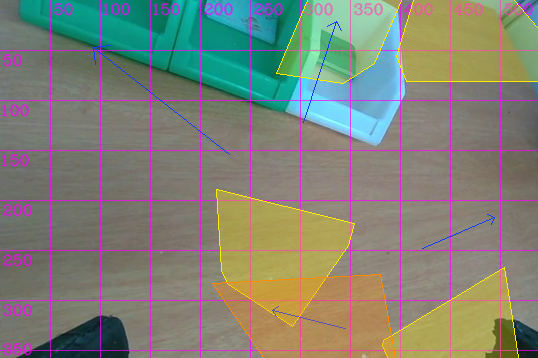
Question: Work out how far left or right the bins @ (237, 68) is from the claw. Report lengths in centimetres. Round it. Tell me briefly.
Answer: Around 7 centimetres left.

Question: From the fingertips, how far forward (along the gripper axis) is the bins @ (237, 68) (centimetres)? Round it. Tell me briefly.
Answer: 33 centimetres forward.

